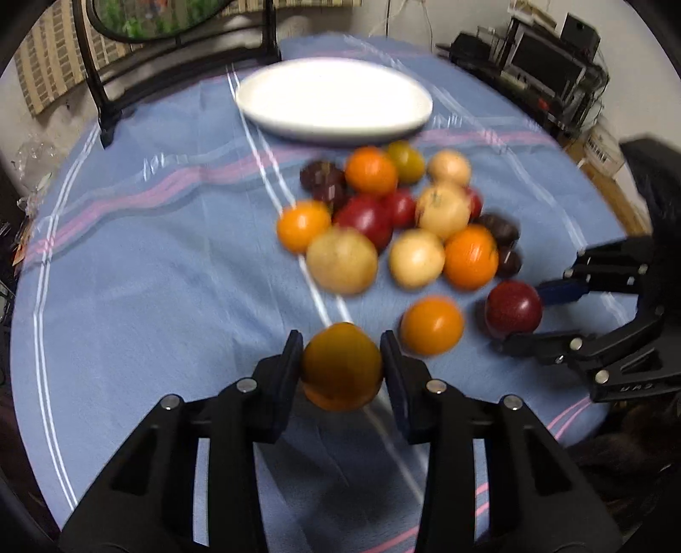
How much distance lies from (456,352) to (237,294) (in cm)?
15.3

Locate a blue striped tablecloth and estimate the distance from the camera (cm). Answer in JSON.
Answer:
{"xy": [149, 277], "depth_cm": 16.6}

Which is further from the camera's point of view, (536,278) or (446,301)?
(536,278)

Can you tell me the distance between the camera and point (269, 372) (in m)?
0.082

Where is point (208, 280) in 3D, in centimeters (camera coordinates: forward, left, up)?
(16.9, 9.4, -0.7)

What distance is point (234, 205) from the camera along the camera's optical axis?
20.5cm

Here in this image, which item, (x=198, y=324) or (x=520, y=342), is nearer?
(x=520, y=342)

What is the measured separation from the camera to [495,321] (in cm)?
13.5

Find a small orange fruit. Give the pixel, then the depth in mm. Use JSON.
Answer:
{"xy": [341, 367], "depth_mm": 91}

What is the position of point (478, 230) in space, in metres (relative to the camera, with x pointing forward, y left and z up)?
(0.167, -0.099, 0.028)

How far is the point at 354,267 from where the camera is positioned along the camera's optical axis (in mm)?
153

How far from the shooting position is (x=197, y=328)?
153mm

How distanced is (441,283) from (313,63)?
394mm

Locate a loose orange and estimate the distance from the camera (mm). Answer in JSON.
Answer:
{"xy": [431, 326], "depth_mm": 136}

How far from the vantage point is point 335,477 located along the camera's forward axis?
114mm

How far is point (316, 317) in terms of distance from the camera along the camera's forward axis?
166 millimetres

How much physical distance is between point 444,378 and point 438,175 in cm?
18.2

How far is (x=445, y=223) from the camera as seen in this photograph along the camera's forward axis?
16.2cm

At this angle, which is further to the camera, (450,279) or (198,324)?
(450,279)

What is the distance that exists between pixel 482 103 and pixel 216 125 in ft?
1.448
